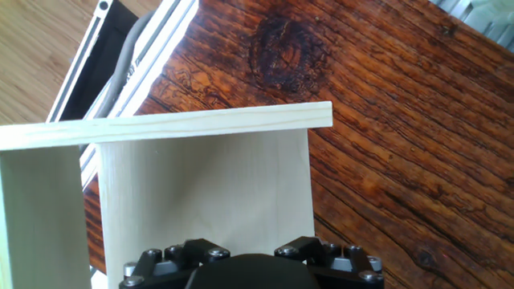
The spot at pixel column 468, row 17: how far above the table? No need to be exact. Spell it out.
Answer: zero centimetres
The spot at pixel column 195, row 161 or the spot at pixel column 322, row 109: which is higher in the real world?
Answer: the spot at pixel column 322, row 109
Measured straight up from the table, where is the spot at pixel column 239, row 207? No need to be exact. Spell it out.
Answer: twenty-six centimetres
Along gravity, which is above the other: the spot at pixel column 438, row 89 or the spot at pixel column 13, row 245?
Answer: the spot at pixel column 13, row 245
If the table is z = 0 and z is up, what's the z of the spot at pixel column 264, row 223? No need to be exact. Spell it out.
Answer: twenty-six centimetres
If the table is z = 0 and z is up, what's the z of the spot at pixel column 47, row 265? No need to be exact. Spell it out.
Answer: thirty-four centimetres
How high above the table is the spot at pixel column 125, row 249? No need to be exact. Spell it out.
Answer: twenty-five centimetres
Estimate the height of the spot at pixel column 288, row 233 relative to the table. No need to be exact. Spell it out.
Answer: twenty-six centimetres
